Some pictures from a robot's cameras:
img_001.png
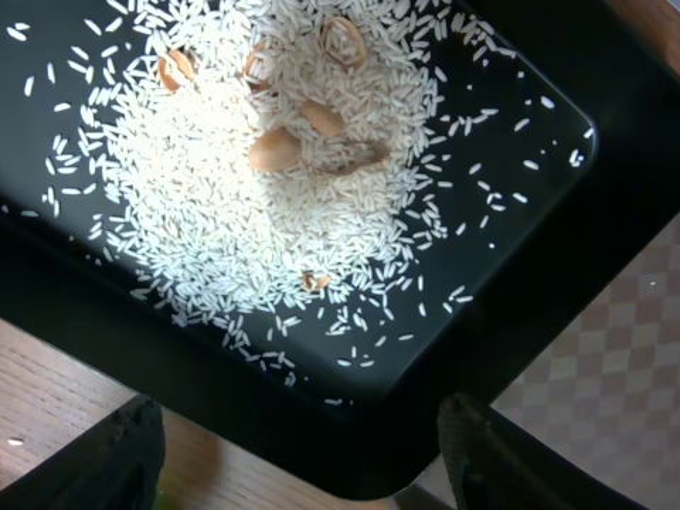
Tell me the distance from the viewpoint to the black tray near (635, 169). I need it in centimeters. About 17.7 cm from the camera.
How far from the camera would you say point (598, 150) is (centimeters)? 19.1 cm from the camera.
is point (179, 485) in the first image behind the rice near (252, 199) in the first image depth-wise Yes.
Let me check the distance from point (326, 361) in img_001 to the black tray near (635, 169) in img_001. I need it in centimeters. It's about 14.2 cm.
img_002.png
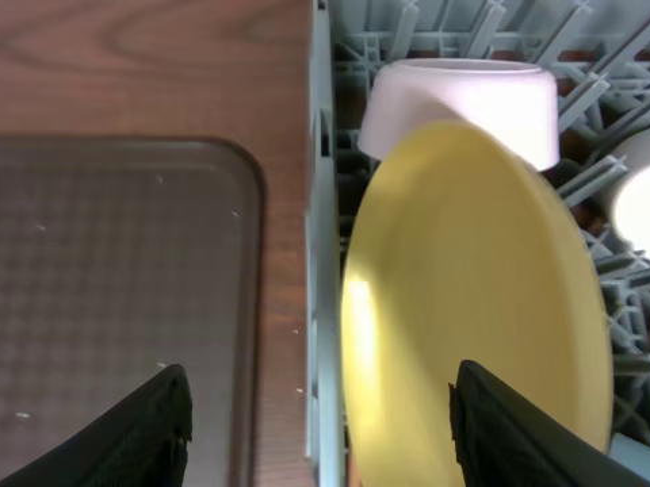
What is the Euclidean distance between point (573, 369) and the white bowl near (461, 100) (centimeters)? It comes to 14.4 cm.
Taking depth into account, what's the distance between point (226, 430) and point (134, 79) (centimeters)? Straight line: 27.9 cm.
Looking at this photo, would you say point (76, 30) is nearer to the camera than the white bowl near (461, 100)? No.
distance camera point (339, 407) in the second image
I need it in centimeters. It's 19.5 cm away.
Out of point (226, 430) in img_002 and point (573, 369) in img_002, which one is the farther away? Point (226, 430) in img_002, I'd say.
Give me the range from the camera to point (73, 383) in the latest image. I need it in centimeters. It's about 28.5 cm away.
